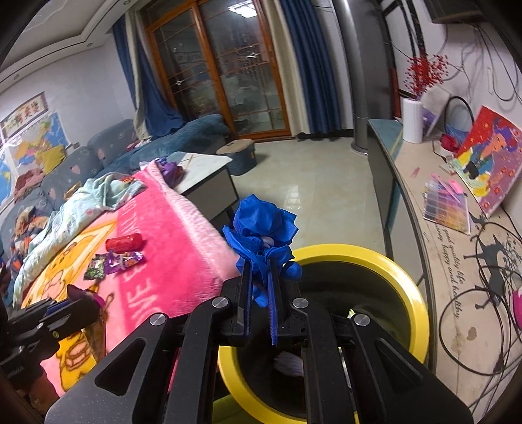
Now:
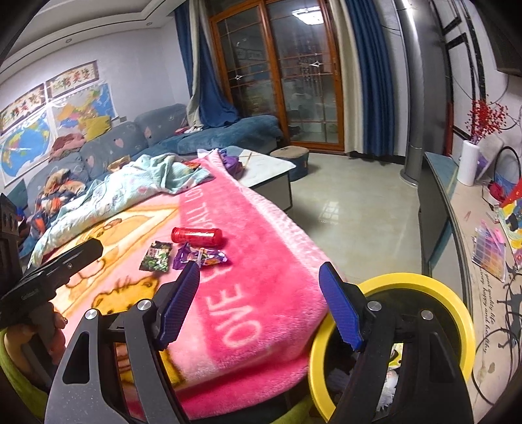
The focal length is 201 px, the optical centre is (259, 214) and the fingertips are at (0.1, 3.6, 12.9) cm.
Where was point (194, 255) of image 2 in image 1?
[117, 259]
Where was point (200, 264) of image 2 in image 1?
[123, 266]
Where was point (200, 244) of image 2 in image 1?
[126, 249]
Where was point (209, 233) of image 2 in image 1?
[130, 238]
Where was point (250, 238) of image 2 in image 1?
[163, 236]
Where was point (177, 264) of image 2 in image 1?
[108, 270]
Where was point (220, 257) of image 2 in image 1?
[136, 257]
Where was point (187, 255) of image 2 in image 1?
[113, 261]
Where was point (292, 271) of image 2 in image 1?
[189, 259]
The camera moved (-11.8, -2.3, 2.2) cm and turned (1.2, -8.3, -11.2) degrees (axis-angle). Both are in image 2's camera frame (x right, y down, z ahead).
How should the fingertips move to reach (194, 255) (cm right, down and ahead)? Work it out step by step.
Match in image 1: (117, 259)
Lens distortion: too large to triangulate
Depth by eye ≈ 29.2 cm
Right of the camera ≈ -10.0 cm
Down from the camera ≈ 6.3 cm
Offset = (right, down, depth) - fingertips = (-10.0, 6.3, 29.2) - (0.1, 3.6, 12.9) = (-10.1, 2.7, 16.3) cm
Between the fingers? no
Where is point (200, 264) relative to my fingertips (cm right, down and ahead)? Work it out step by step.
Match in image 1: (123, 266)
Lens distortion: too large to triangulate
Depth by eye ≈ 29.0 cm
Right of the camera ≈ -9.0 cm
Down from the camera ≈ 7.7 cm
Offset = (right, down, depth) - fingertips = (-9.0, 7.7, 29.0) - (0.1, 3.6, 12.9) = (-9.1, 4.1, 16.1) cm
Between the fingers? no
